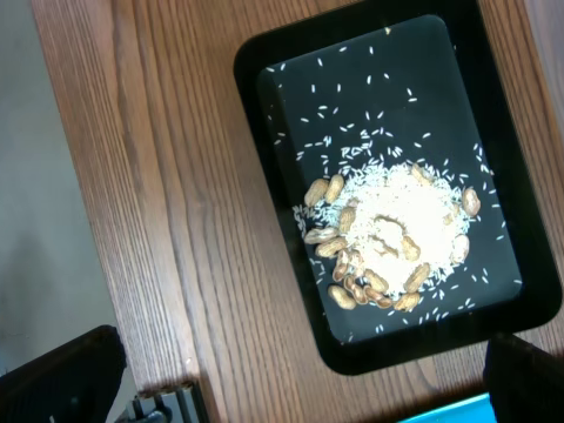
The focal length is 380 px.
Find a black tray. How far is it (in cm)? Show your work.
Location: (438, 46)
Edges: (277, 215), (517, 143)
Span in the image = √((517 - 277)² + (215 - 143)²) = 251 px
Actual span ≈ 19.4 cm
Depth = focal length × actual span / span in the image = 380 × 19.4 / 251 = 29.4 cm
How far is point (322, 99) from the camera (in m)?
0.324
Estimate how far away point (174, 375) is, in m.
0.342
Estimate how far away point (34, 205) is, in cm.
116.7
